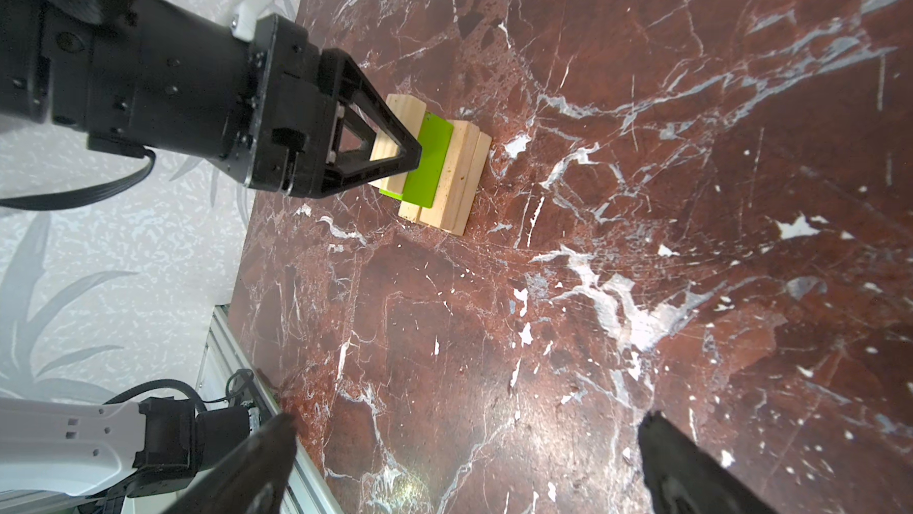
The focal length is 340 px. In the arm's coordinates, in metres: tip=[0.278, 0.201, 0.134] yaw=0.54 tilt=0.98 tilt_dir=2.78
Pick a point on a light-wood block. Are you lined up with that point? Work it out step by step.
Light-wood block: at (440, 215)
Spot straight below the gripper: (617, 377)
Error right in the picture ≈ -0.103 m
Error up in the picture ≈ 0.099 m
Picture right, in the arm's axes = (cos(yaw), sin(yaw)) = (cos(0.54), sin(0.54)) = (0.858, 0.514)
Picture up, in the arm's axes = (-sin(yaw), cos(yaw)) = (-0.514, 0.858)
Move = error right × picture right + error up × picture up = -0.103 × (0.858, 0.514) + 0.099 × (-0.514, 0.858) = (-0.139, 0.032) m
Goal = tip + move = (0.278, 0.201) + (-0.139, 0.032) = (0.139, 0.233) m
Length of the move = √((-0.139)² + 0.032²) = 0.143 m
Lined up (within 0.02 m)? 0.143 ≥ 0.02, so no
